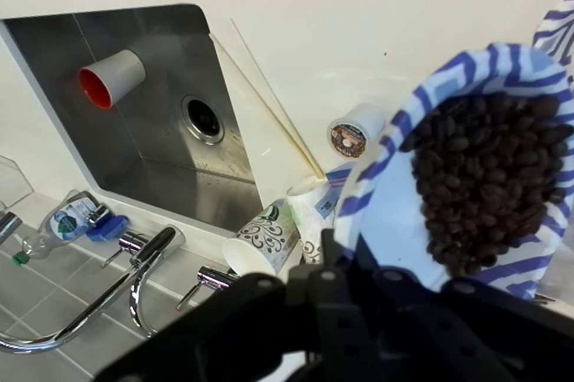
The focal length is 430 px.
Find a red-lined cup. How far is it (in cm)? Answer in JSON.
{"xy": [111, 77], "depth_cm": 86.7}
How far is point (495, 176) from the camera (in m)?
0.178
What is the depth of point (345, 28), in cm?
41.2
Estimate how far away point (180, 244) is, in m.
0.916
